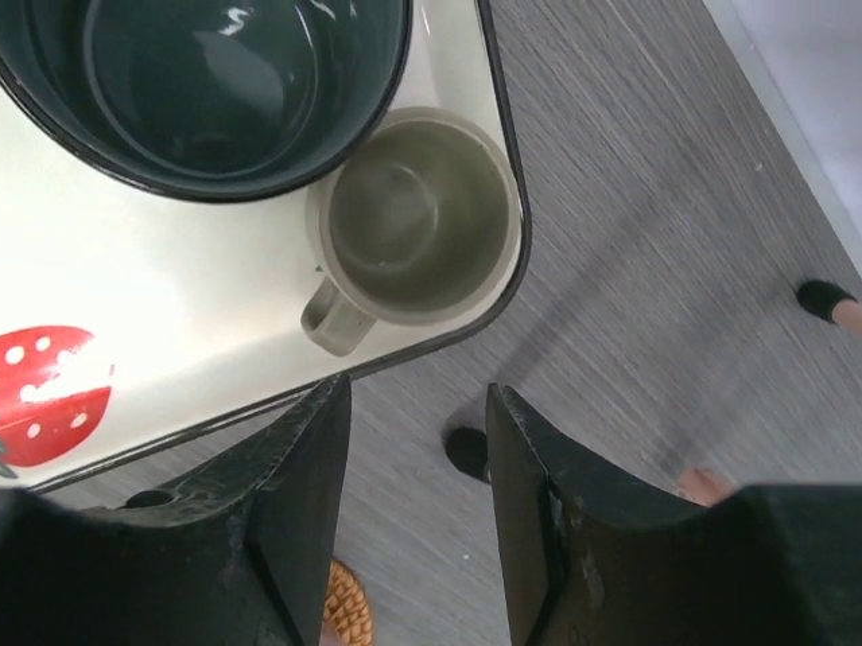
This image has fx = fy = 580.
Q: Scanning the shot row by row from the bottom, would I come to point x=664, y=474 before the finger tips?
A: yes
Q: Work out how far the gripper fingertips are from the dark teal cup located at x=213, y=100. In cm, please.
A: 12.6 cm
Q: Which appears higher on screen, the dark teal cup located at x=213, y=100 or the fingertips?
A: the dark teal cup located at x=213, y=100
